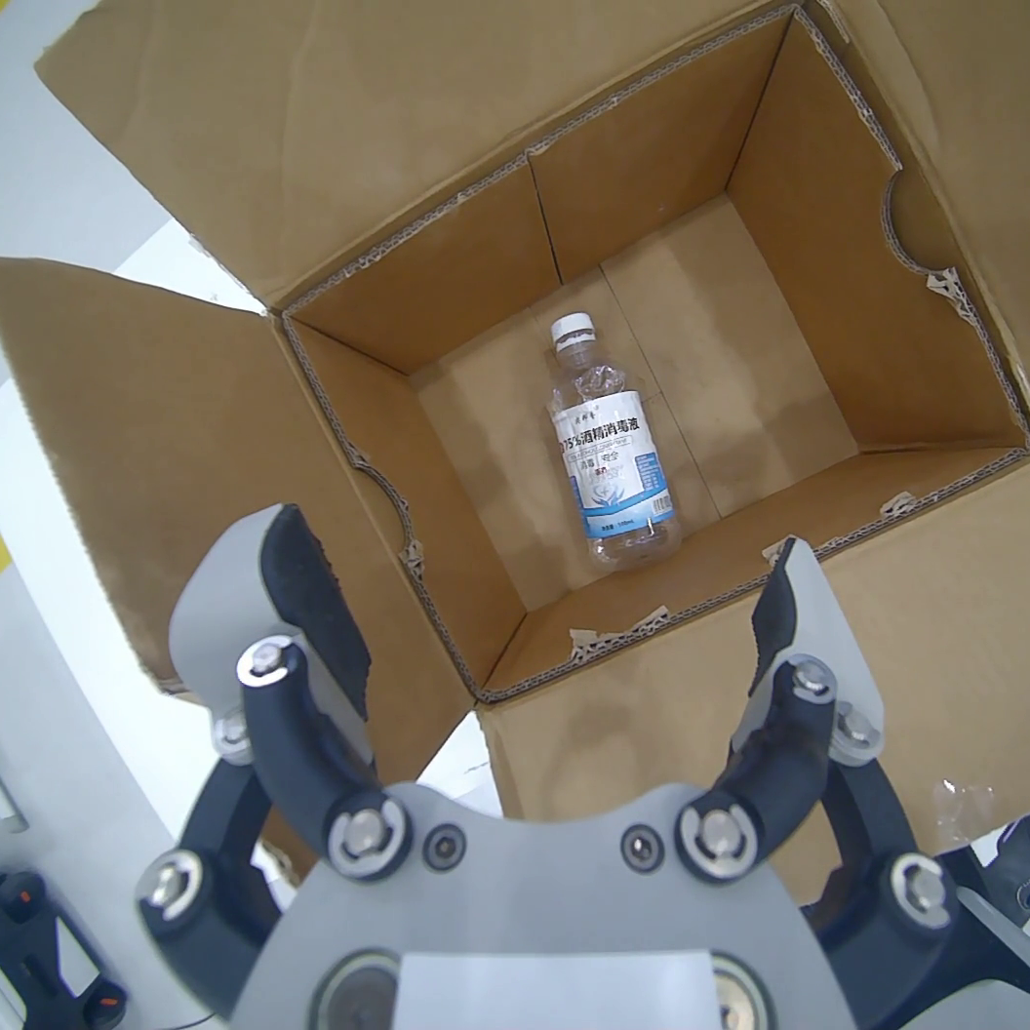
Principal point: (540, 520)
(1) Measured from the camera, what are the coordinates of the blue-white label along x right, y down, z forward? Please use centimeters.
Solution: [4.1, -3.9, 30.9]
